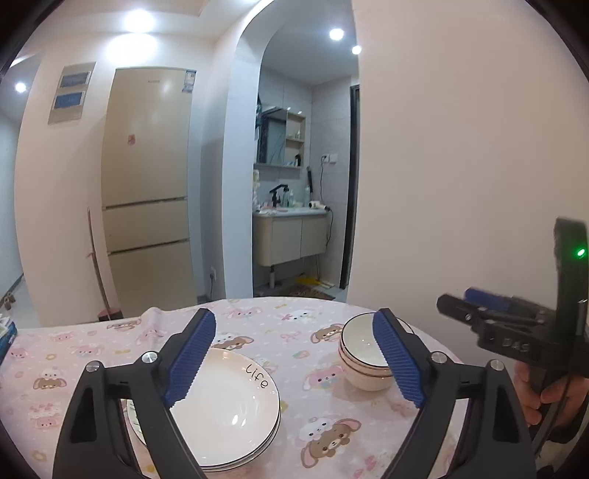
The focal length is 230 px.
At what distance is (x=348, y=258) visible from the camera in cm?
231.7

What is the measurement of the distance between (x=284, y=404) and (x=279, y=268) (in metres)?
2.16

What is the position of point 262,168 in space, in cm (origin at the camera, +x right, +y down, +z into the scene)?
(-29.9, -74.8, 202.1)

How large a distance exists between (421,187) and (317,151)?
6.446 ft

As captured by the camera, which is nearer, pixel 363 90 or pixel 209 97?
pixel 363 90

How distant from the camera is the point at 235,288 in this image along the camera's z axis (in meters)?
1.62

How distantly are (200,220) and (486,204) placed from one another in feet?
6.00

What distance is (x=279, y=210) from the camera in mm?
1800

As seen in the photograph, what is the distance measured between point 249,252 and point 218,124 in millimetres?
958

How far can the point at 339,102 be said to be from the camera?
6.408 feet

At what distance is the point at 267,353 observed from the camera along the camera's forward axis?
1.260 feet

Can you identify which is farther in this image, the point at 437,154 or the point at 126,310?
the point at 126,310

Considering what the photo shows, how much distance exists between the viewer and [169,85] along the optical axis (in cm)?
88.8

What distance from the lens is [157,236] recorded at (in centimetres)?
109.7

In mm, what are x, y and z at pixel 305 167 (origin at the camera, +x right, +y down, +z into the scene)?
(117, -873, 2340)

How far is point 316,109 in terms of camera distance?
2179 mm

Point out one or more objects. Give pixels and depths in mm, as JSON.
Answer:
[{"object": "pink cartoon tablecloth", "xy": [324, 424], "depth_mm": 233}]

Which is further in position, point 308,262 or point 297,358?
point 308,262
